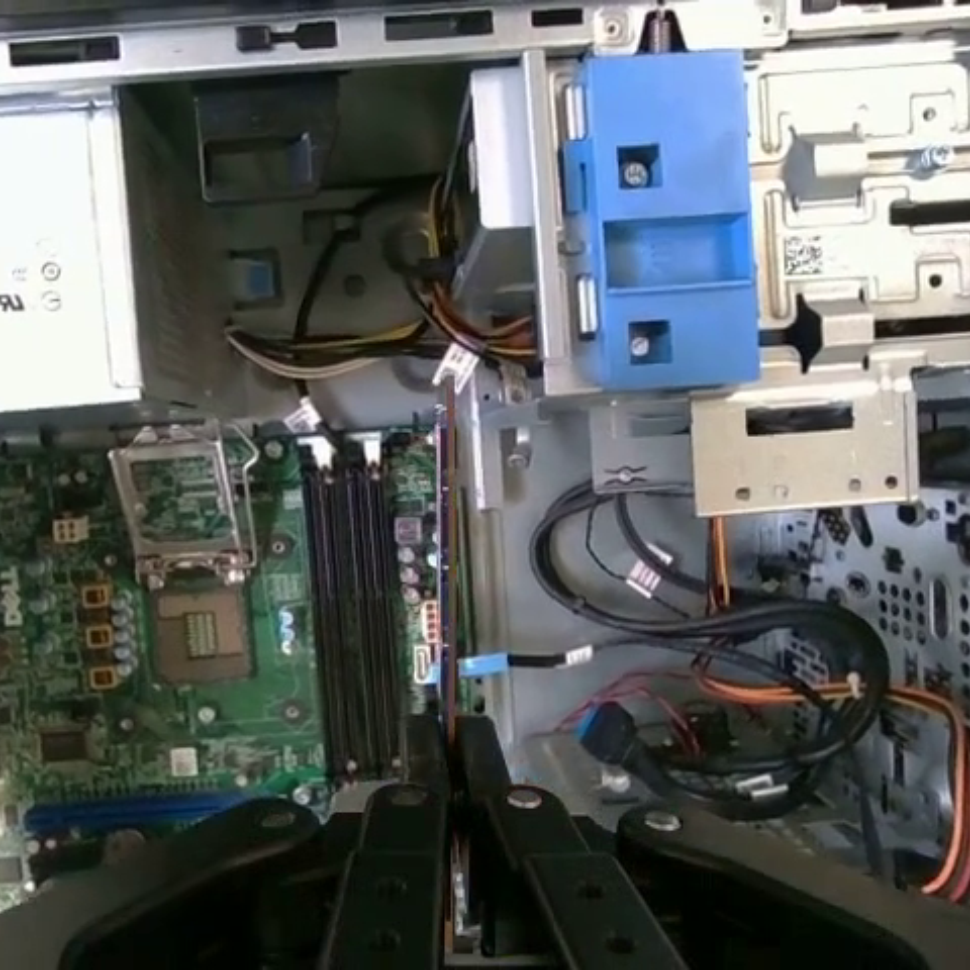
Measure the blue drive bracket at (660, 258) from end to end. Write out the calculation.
Real size: about 8.1 cm
Edges: (650, 56), (668, 389)
Size in the image = sqrt((668 - 650)^2 + (389 - 56)^2) = 333 px
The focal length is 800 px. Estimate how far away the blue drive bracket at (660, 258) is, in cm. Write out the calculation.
Depth = focal length * real size / size in the image = 800 * 8.1 / 333 = 19.5 cm
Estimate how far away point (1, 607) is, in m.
0.355
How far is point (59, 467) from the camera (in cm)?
35.1
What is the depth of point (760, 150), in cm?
20.5
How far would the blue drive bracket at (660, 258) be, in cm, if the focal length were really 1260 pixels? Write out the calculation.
Depth = focal length * real size / size in the image = 1260 * 8.1 / 333 = 30.6 cm
